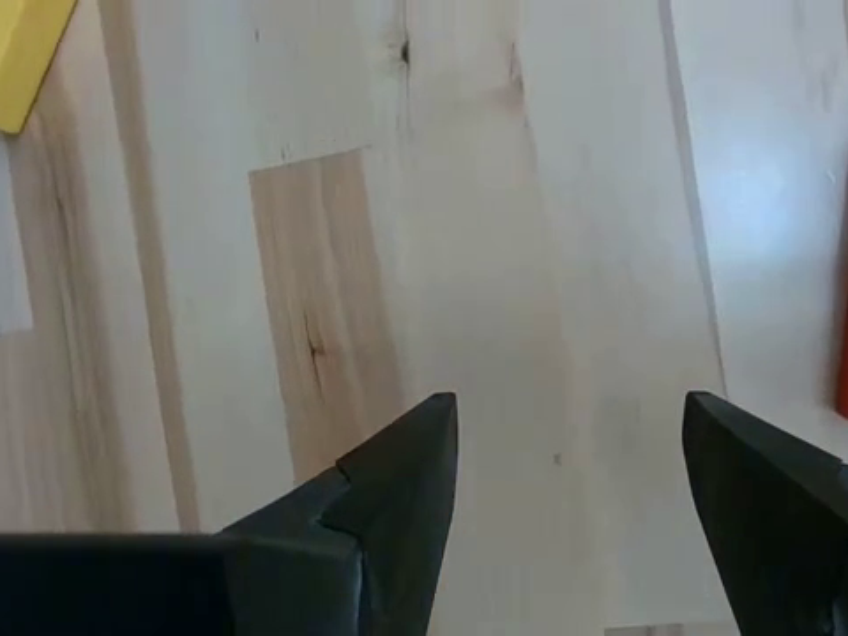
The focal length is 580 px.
Judging by the camera image, is 'the gripper is not to the right of the yellow block near 0,34' true or false?
a) true
b) false

b

Suppose the yellow block near 0,34 and a cup placed at the exact middle of the image trade positions. Which way does the cup travel, right or left?
a) right
b) left

b

